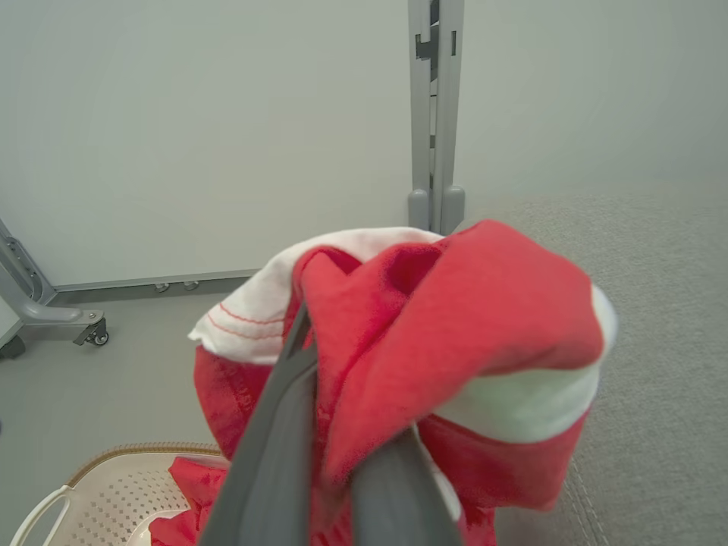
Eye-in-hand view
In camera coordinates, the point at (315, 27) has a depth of 59 cm.
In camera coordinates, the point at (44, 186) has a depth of 72 cm.
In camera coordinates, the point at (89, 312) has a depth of 79 cm.
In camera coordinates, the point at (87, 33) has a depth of 56 cm.
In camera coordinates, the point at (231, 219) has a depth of 78 cm.
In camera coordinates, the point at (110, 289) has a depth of 99 cm.
